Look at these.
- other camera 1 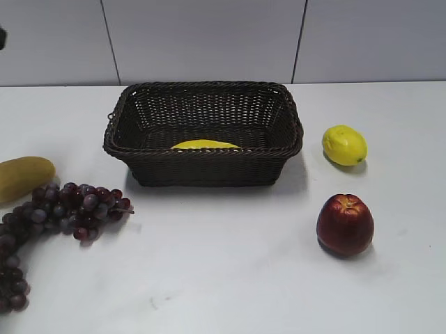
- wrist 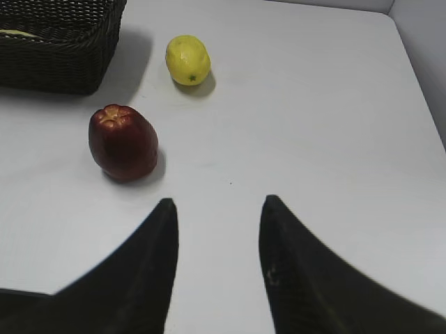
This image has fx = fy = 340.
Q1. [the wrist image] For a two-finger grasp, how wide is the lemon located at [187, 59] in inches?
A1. ~2.1 in.

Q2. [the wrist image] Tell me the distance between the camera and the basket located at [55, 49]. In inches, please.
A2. ~14.5 in.

